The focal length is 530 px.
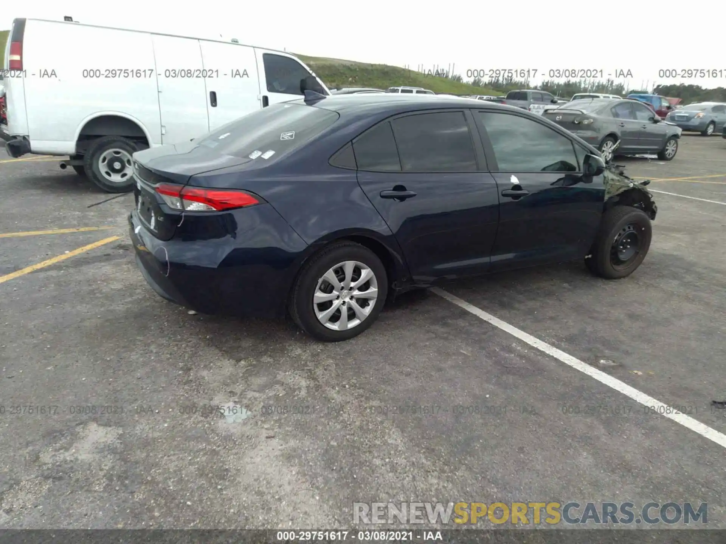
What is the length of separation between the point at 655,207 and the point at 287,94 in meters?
5.71

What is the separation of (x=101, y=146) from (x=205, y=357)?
16.8 ft

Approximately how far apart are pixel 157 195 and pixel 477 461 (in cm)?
239

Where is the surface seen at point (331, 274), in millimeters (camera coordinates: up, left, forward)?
(-13, 202, 3443)

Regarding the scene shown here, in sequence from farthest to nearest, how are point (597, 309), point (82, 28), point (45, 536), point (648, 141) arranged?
point (648, 141)
point (82, 28)
point (597, 309)
point (45, 536)

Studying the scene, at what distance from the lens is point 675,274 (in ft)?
17.5

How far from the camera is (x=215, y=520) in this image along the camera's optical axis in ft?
7.25

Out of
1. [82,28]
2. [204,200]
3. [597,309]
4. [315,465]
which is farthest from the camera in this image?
[82,28]

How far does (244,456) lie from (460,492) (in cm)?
104

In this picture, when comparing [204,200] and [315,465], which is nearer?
[315,465]

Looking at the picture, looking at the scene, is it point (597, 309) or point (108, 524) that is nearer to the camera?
point (108, 524)

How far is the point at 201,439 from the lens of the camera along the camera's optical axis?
267 centimetres

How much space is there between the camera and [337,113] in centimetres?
371

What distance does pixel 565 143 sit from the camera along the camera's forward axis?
447 cm

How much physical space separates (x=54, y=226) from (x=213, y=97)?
120 inches

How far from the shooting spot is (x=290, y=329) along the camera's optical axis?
3.84 meters

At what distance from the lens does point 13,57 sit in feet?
21.3

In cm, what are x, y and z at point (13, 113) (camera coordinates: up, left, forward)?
(201, 441, 670)

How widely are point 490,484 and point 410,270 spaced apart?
1.68m

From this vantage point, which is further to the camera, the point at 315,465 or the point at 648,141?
the point at 648,141

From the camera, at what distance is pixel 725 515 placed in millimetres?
2375

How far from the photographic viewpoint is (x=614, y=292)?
4.81 m

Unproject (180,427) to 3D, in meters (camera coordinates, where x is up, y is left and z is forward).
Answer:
(-0.81, 0.94, 2.74)
